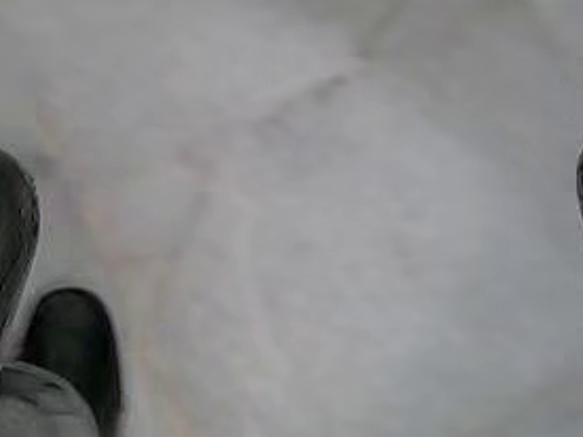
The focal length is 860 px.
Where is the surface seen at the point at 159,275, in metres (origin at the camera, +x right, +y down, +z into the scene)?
(-0.099, 0.043, 0.640)

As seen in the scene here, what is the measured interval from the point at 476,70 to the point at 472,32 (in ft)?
0.10

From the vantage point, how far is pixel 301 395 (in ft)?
2.15

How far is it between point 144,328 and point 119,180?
0.368 ft

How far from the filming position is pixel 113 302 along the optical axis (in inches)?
25.02

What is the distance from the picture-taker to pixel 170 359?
641mm

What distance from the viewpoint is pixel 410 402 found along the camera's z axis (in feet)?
2.18

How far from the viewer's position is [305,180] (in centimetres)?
65.6

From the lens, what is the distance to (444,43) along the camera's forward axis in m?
0.67

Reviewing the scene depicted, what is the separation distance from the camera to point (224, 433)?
2.119ft

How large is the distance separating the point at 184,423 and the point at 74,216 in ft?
0.57

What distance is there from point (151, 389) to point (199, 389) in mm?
36

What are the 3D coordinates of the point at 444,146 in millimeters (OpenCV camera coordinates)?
(115, -55, 671)

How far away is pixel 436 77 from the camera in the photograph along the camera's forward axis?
0.67 meters

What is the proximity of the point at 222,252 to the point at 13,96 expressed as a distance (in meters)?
0.20

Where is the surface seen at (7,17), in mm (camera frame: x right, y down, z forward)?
(-217, -153, 627)

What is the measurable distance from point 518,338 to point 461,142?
15.3 cm

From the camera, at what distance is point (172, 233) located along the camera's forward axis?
64.2 centimetres
